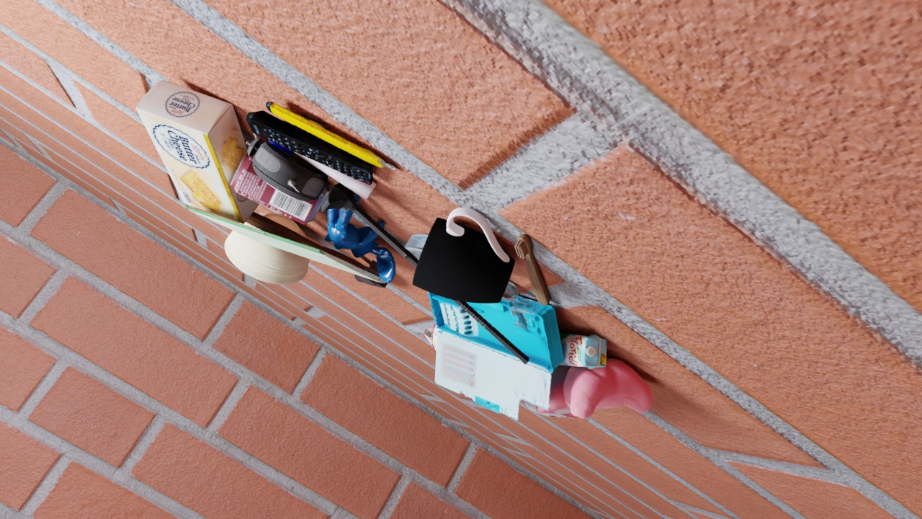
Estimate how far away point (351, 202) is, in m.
0.805
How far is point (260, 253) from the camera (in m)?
1.126
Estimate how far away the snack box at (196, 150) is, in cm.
89.9
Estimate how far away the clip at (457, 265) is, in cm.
84.1
